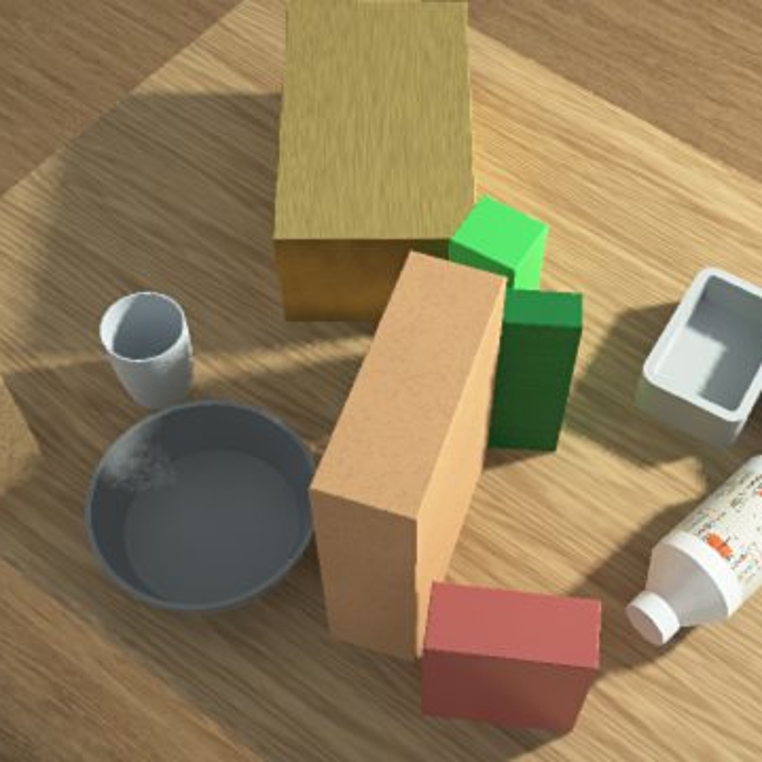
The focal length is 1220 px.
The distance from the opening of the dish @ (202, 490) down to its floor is 0.037 metres.
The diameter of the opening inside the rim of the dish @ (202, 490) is 0.131 metres.
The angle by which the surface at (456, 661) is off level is 88°.
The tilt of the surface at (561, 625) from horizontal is 0°.
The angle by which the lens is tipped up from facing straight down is 32°.
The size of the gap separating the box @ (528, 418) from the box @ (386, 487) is 0.004 metres.
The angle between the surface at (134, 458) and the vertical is 18°.
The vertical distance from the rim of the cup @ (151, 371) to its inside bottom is 0.060 metres.
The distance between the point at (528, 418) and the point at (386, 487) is 0.218 metres.
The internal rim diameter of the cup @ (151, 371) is 0.050 metres.
